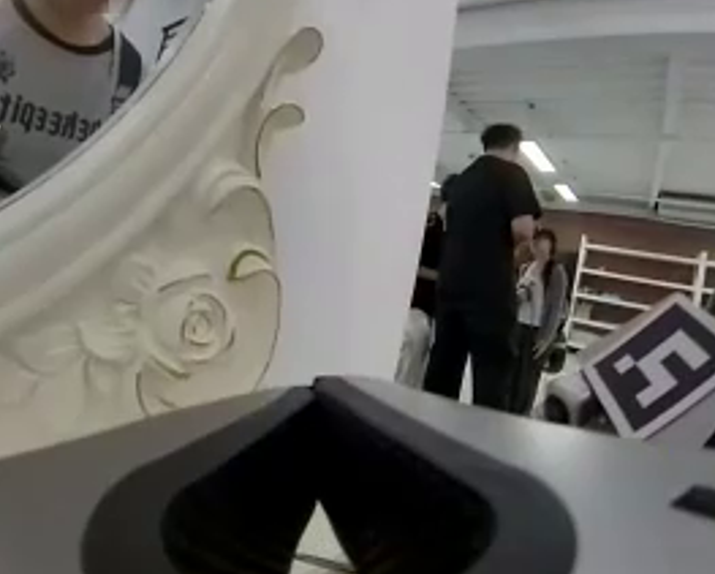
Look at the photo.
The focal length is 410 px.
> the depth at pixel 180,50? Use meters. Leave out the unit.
0.195
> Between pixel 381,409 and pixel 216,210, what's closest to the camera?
pixel 381,409
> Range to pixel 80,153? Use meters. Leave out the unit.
0.171
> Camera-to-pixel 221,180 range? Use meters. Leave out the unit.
0.238
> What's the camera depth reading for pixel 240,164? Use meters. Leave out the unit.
0.253
